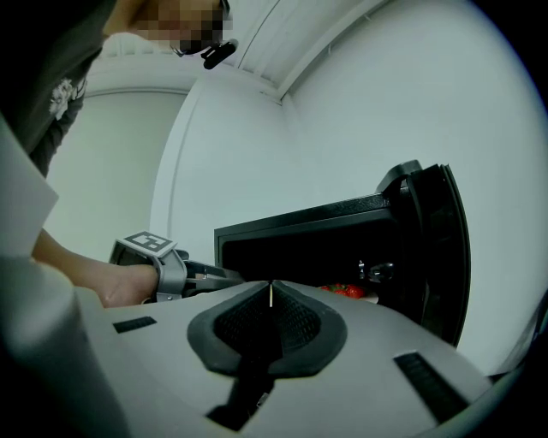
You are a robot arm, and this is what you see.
What distance separates the spot at pixel 220,172 from the camera (inches)?
Answer: around 29.9 inches
hey which is further back, the spot at pixel 300,119 or the spot at pixel 238,279
Answer: the spot at pixel 300,119
How far is the spot at pixel 388,219 from where the picture was taken (inches)?
Answer: around 5.0 inches
Does the gap between the lens and the spot at pixel 248,215 exceed 20 inches?
Answer: yes
Please tell me the depth of the spot at pixel 249,139 as seen from the camera. (in inches)
Answer: around 37.0 inches
Depth to the spot at pixel 319,189, please. (in inches)
Answer: around 37.9 inches
how far apart the spot at pixel 300,119 and the spot at pixel 248,215
(in inches)
Answer: around 45.2 inches
